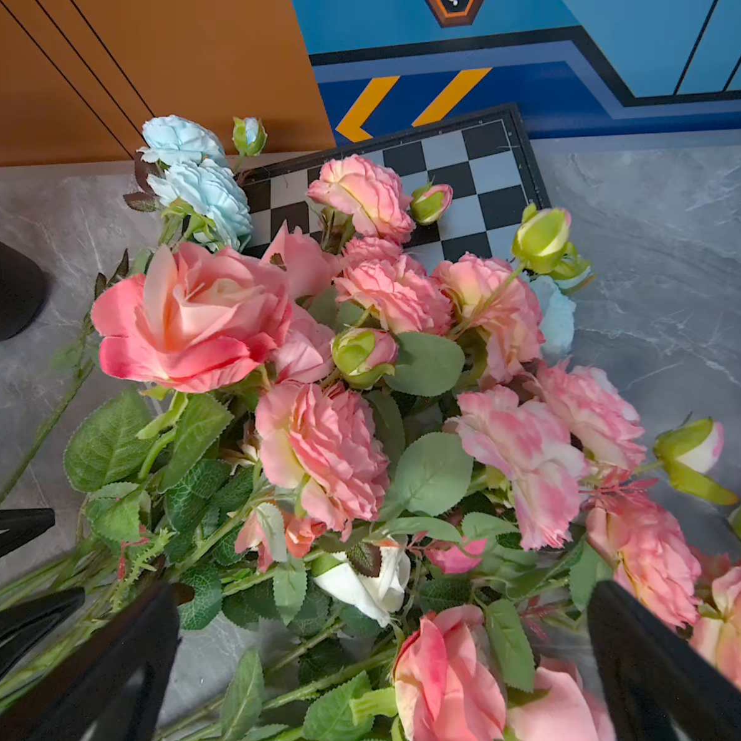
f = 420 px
camera to the checkerboard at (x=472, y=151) distance pls
Answer: About 0.359 m.
How far must the jaws travel forward to reach the level of the pink bloom at (x=513, y=437)?
Answer: About 0.090 m.
How far to go forward till I'm level with the pink rose at (x=193, y=320)?
Answer: About 0.074 m.
how much do we shift the wrist sideways to center the fingers on the pink bloom at (x=513, y=437)
Answer: Right 0.057 m.
In the end effector's frame, what is the left/right and up/down move toward the pink rose at (x=193, y=320)?
Answer: Left 0.067 m, up 0.035 m.
Say whether the checkerboard is left of the gripper.
Answer: No.
